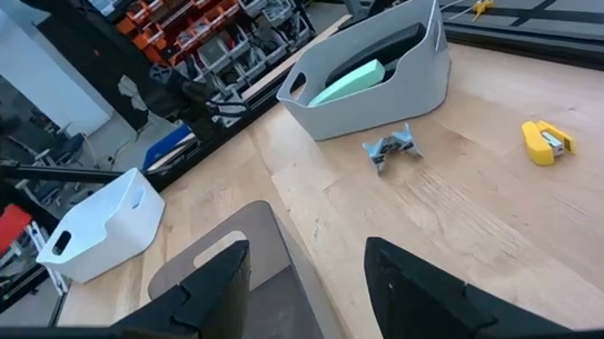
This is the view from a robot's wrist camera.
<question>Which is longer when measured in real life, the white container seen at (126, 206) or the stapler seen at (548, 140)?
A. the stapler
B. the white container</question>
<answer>B.</answer>
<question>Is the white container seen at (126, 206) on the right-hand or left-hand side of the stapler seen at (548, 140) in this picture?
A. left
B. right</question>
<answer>A.</answer>
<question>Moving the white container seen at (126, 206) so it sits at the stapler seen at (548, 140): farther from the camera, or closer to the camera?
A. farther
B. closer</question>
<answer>B.</answer>
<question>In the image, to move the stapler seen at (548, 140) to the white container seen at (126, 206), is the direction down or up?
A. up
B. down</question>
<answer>B.</answer>
